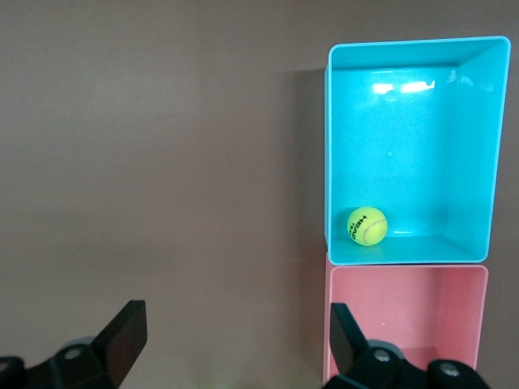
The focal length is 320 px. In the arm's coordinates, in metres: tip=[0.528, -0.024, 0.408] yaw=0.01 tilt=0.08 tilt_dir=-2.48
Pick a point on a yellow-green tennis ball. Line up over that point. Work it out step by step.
Yellow-green tennis ball: pixel (366, 220)
Going straight down, the gripper lands at: (267, 191)
Offset right in the image ≈ 0.168 m
Offset up in the image ≈ -0.043 m
Image right, in the arm's axes = (cos(yaw), sin(yaw)) = (cos(0.01), sin(0.01)) = (1.000, 0.010)
Image up, in the arm's axes = (-sin(yaw), cos(yaw)) = (-0.010, 1.000)
Move = offset right * image right + offset up * image up = 0.168 * (1.000, 0.010) + (-0.043) * (-0.010, 1.000) = (0.168, -0.041) m
Goal = tip + move = (0.528, -0.024) + (0.168, -0.041) = (0.696, -0.065) m
Length of the move = sqrt(0.168^2 + (-0.041)^2) = 0.173 m
Lined up already (within 0.02 m)? 0.173 >= 0.02, so no
